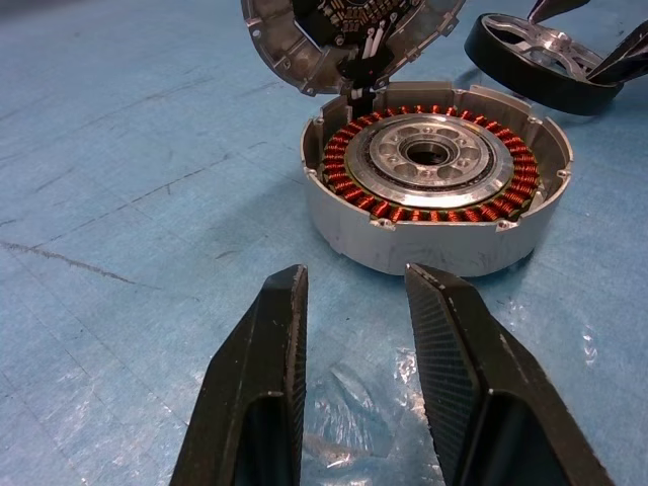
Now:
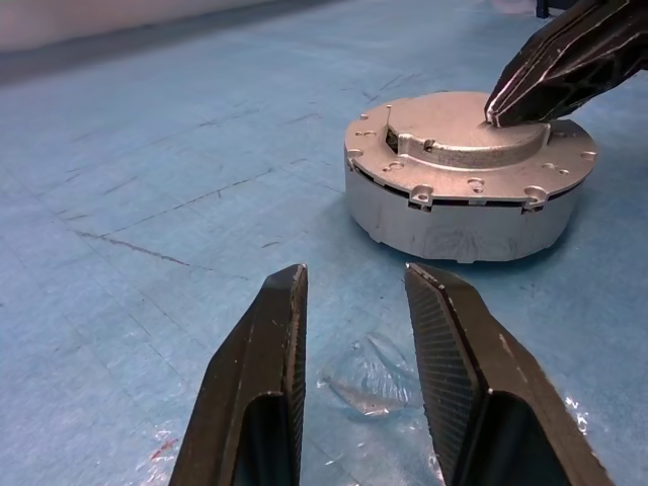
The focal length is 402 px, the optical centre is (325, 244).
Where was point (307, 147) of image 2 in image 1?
[267, 126]
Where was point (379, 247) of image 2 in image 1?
[342, 258]
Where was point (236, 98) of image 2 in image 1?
[188, 62]
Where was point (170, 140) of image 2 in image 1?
[112, 118]
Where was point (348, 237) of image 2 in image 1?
[312, 242]
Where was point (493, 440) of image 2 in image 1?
on the gripper
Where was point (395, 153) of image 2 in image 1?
moved
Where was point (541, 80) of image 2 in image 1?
moved
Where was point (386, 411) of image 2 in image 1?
[351, 461]
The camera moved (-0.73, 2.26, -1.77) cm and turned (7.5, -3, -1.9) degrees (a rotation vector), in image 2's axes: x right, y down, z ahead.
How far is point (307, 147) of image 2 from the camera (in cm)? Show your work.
Same point in image 1: (267, 126)
Lens distortion: small
Without the rotation = (267, 126) rotated by (-7.5, 3, 1.9) degrees = (293, 180)
Shift in y = 180 - 147 = 33 px
Pixels from centre = 180 - 244 = -64 px
Depth = (focal length * move down - pixels from centre * move ahead) / shift = (402 * 2.26 - (-64) * (-1.77)) / 33 = (908.52 - 113.28) / 33 = 795.24 / 33 = 24.1 cm
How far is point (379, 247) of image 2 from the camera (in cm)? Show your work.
Same point in image 1: (342, 258)
Lens distortion: small
Without the rotation = (342, 258) rotated by (-7.5, 3, 1.9) degrees = (362, 312)
Shift in y = 312 - 247 = 65 px
Pixels from centre = 312 - 244 = 68 px
Depth = (focal length * move down - pixels from centre * move ahead) / shift = (402 * 2.26 - 68 * (-1.77)) / 65 = (908.52 - (-120.36)) / 65 = 1028.88 / 65 = 15.8 cm
